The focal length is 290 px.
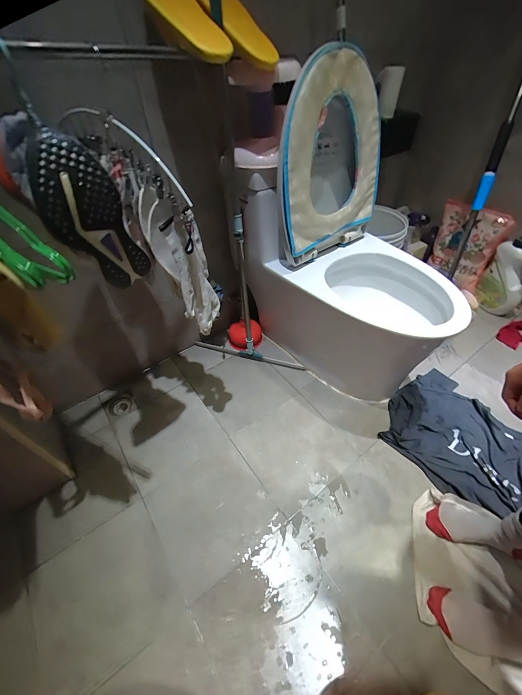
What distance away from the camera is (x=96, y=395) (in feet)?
3.53

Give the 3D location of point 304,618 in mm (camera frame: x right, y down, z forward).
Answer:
(97, 609, 658)

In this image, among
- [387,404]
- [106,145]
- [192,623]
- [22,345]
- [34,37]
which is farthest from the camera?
[387,404]

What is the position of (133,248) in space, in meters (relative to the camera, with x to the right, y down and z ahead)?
(-0.234, -0.182, 0.537)

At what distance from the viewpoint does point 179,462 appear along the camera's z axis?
3.001 feet

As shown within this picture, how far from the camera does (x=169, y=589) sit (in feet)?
2.30

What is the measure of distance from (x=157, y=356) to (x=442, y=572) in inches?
42.44

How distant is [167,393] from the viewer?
3.573 feet

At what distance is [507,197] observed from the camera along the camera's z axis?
45.41 inches

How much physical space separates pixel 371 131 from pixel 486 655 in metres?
1.25

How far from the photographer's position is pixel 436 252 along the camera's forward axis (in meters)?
1.37

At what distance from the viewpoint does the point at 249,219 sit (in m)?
0.84

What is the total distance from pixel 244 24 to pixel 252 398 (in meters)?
1.00

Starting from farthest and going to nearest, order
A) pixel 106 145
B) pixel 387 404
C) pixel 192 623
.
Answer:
pixel 387 404, pixel 192 623, pixel 106 145

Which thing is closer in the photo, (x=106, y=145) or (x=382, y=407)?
(x=106, y=145)

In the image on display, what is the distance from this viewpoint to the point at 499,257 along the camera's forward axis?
3.957 ft

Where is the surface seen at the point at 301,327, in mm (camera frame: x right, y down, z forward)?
(139, -69, 1000)

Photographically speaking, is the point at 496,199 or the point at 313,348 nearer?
the point at 313,348

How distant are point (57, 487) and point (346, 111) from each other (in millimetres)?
1298

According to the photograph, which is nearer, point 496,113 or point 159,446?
point 159,446

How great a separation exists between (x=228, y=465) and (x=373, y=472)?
0.43 m

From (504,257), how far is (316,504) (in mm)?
1221

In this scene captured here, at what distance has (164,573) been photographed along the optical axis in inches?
28.45
